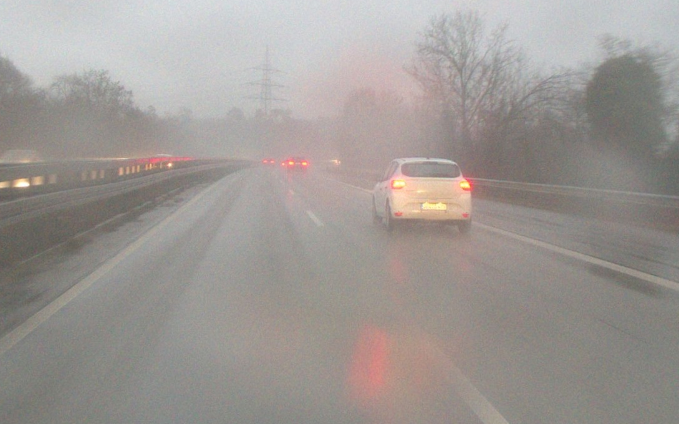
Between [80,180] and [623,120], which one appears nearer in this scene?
[80,180]

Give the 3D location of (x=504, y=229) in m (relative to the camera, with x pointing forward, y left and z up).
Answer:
(19.45, -3.13, -0.32)

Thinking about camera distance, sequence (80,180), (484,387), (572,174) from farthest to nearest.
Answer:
(572,174)
(80,180)
(484,387)

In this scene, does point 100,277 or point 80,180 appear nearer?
point 100,277

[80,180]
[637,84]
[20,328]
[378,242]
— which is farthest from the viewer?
[637,84]

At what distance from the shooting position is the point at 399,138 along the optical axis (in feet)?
64.1

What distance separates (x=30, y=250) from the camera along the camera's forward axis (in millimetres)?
13439

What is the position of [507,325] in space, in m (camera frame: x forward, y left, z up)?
(9.50, -1.56, -1.00)

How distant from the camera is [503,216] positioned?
19.5 m

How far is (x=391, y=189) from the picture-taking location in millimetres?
21111

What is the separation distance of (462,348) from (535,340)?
3.47ft

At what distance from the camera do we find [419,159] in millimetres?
19836

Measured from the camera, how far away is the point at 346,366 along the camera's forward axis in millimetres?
7342

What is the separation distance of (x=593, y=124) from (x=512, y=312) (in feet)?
97.2

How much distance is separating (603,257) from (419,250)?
4350 millimetres

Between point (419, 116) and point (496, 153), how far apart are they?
160cm

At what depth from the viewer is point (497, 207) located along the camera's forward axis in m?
19.6

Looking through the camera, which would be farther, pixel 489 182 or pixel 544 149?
pixel 544 149

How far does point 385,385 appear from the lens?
22.8 ft

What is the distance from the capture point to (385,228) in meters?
19.7

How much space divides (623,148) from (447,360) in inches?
1205

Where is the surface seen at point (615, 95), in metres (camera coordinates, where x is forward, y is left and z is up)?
(36.66, -9.93, 4.01)

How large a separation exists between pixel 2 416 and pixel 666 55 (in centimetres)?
3487
